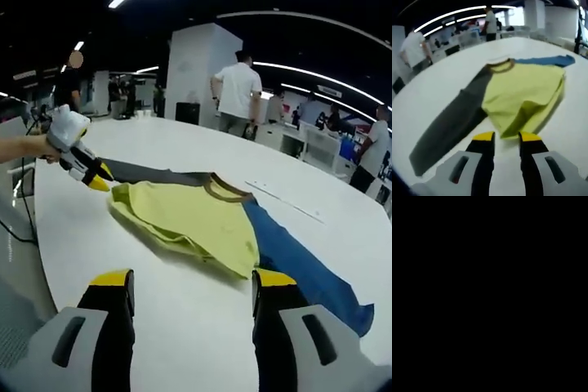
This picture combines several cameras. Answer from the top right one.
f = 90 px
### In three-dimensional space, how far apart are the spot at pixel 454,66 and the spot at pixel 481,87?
approximately 33.0cm

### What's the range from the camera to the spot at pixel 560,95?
approximately 18.6cm

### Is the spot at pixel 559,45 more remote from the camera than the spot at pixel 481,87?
yes

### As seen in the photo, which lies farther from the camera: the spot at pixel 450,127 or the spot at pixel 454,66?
the spot at pixel 454,66

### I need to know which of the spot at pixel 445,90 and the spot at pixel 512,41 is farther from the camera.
the spot at pixel 512,41

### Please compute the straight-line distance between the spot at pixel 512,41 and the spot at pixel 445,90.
approximately 79.7cm

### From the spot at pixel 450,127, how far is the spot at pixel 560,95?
approximately 30.7cm

